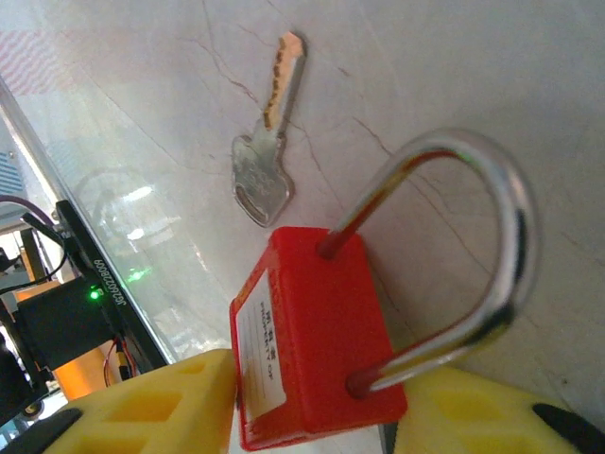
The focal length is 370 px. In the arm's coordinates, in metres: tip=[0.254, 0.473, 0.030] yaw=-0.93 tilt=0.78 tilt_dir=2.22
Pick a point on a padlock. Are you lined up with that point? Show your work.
Padlock: at (318, 364)
Spot straight below the gripper: (304, 368)
Offset right in the picture ≈ 0.016 m
Offset up in the picture ≈ 0.022 m
Picture right, in the arm's axes = (cos(yaw), sin(yaw)) = (cos(-0.93), sin(-0.93)) = (0.598, -0.802)
Picture up, in the arm's axes = (-sin(yaw), cos(yaw)) = (0.802, 0.598)
Move = offset right * picture right + offset up * picture up = 0.016 * (0.598, -0.802) + 0.022 * (0.802, 0.598) = (0.027, 0.000) m
New position = tip + move = (0.254, 0.473) + (0.027, 0.000) = (0.281, 0.473) m
Length of the move = sqrt(0.027^2 + 0.000^2) = 0.027 m
Lined up (within 0.02 m)? 0.027 >= 0.02, so no
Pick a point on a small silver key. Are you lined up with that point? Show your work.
Small silver key: at (263, 188)
Spot straight below the gripper: (304, 368)
Offset right in the picture ≈ -0.027 m
Offset up in the picture ≈ 0.037 m
Picture right, in the arm's axes = (cos(yaw), sin(yaw)) = (cos(-0.93), sin(-0.93)) = (0.598, -0.802)
Picture up, in the arm's axes = (-sin(yaw), cos(yaw)) = (0.802, 0.598)
Move = offset right * picture right + offset up * picture up = -0.027 * (0.598, -0.802) + 0.037 * (0.802, 0.598) = (0.014, 0.044) m
New position = tip + move = (0.254, 0.473) + (0.014, 0.044) = (0.268, 0.517) m
Length of the move = sqrt(0.014^2 + 0.044^2) = 0.046 m
Lined up (within 0.02 m)? 0.046 >= 0.02, so no
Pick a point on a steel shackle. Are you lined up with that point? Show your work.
Steel shackle: at (498, 306)
Spot straight below the gripper: (304, 368)
Offset right in the picture ≈ 0.039 m
Offset up in the picture ≈ 0.042 m
Picture right, in the arm's axes = (cos(yaw), sin(yaw)) = (cos(-0.93), sin(-0.93)) = (0.598, -0.802)
Picture up, in the arm's axes = (-sin(yaw), cos(yaw)) = (0.802, 0.598)
Move = offset right * picture right + offset up * picture up = 0.039 * (0.598, -0.802) + 0.042 * (0.802, 0.598) = (0.057, -0.006) m
New position = tip + move = (0.254, 0.473) + (0.057, -0.006) = (0.311, 0.467) m
Length of the move = sqrt(0.057^2 + (-0.006)^2) = 0.057 m
Lined up (within 0.02 m)? 0.057 >= 0.02, so no
